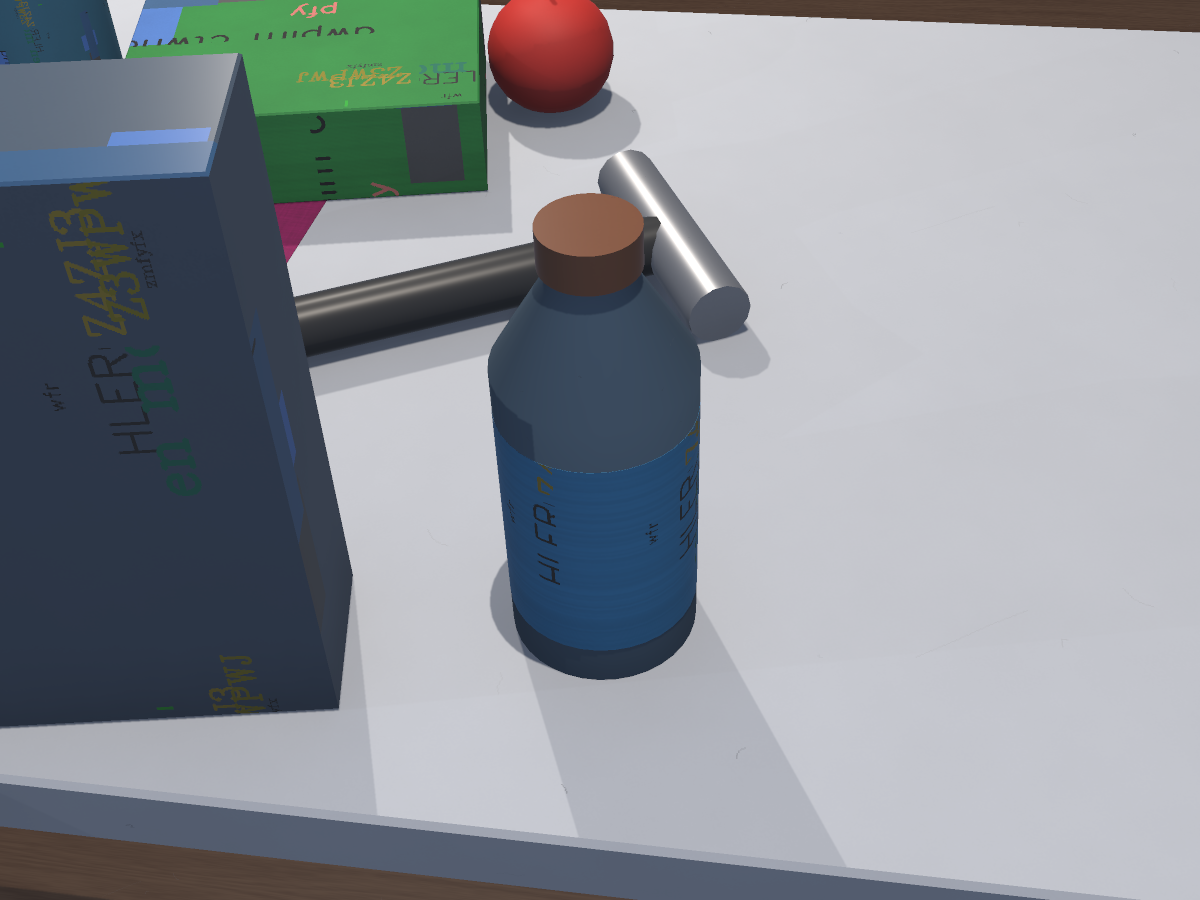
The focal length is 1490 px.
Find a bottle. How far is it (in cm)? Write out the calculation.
Position in the image: (597, 449)
Endpoints: (494, 436), (699, 436)
Size in the image = 699 − 494 = 205 px
True size ≈ 6.0 cm
Depth = focal length × true size ÷ size in the image = 1490 × 6.0 ÷ 205 = 43.6 cm
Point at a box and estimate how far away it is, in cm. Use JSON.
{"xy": [347, 88], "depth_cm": 67.7}
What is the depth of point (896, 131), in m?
0.725
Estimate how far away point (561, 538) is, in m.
0.442
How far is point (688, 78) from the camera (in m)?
0.769
